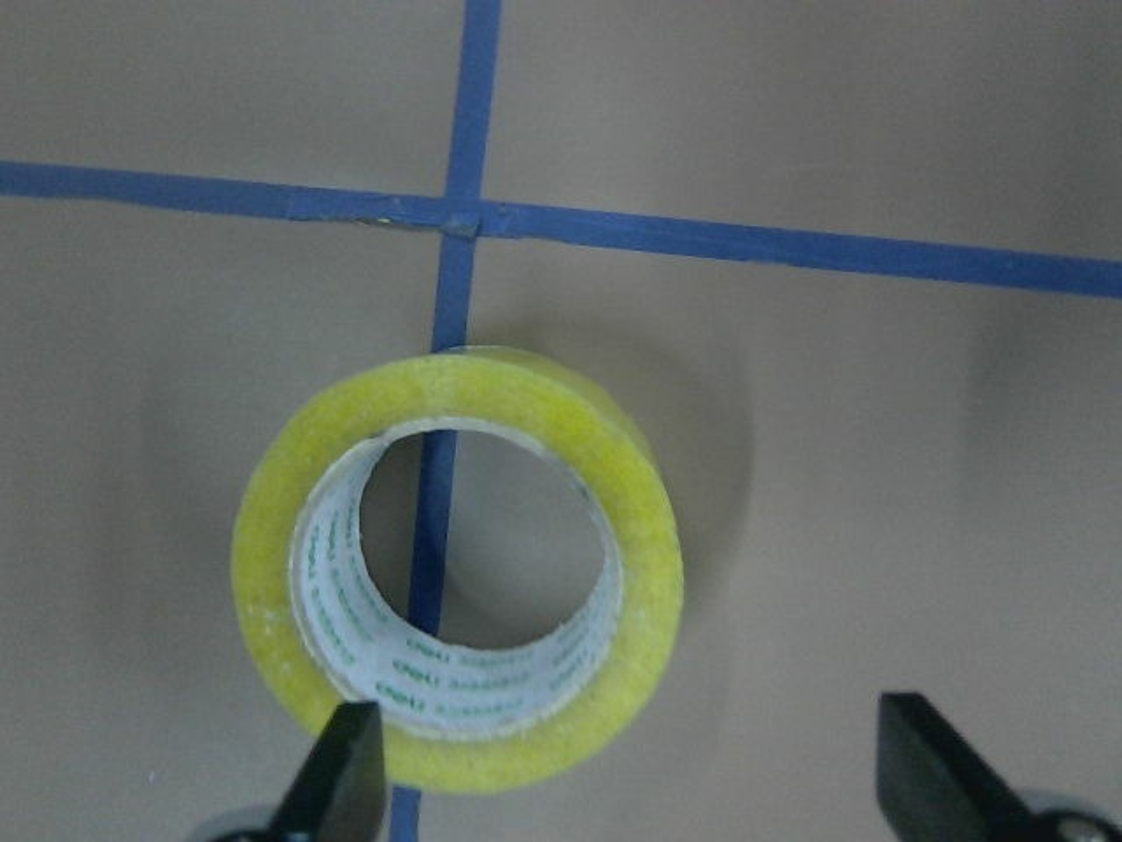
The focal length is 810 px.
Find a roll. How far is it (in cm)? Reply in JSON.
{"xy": [481, 720], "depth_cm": 20.8}
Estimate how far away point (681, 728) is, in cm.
24.9
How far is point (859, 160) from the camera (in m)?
0.22
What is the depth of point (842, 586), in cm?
23.9
